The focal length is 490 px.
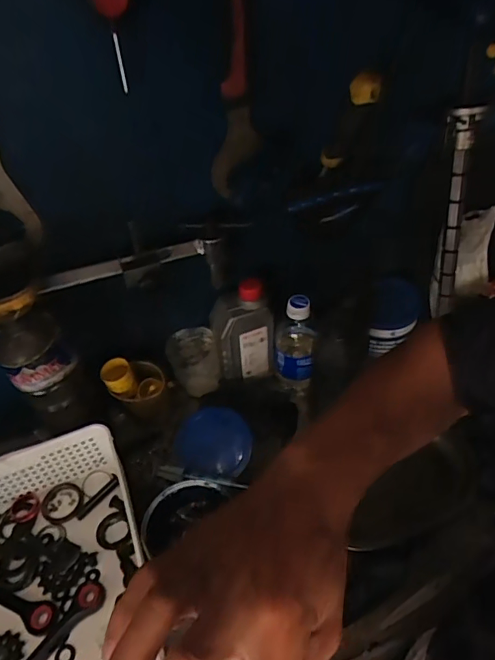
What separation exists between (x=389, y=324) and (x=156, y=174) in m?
0.376

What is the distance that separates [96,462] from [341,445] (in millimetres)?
408

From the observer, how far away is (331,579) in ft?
0.838

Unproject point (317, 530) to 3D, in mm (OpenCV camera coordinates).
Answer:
(39, 113, 274)

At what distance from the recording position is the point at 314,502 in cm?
29.0

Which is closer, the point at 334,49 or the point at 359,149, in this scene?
the point at 334,49

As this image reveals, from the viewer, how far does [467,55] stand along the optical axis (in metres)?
0.551

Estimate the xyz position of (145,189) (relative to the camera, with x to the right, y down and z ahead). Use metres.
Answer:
(-0.113, -0.156, 0.541)

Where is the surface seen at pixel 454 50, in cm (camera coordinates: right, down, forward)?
(21.6, -29.2, 50.7)

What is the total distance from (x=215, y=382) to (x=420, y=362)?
0.372 meters

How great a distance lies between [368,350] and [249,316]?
21.0 centimetres

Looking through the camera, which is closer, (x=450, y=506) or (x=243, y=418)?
(x=450, y=506)

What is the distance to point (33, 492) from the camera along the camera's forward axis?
617 mm

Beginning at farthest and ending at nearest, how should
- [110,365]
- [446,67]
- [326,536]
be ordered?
[110,365]
[446,67]
[326,536]

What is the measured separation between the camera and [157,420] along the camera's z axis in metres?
0.718

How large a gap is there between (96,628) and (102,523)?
0.113 metres

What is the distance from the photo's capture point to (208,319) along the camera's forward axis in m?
0.687

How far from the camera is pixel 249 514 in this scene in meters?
0.285

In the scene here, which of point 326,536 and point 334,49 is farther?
point 334,49

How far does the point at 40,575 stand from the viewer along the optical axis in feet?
1.780

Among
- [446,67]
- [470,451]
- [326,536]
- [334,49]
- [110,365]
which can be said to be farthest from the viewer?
[110,365]

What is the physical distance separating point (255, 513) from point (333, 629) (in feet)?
0.233

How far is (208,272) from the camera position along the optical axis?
0.611 meters
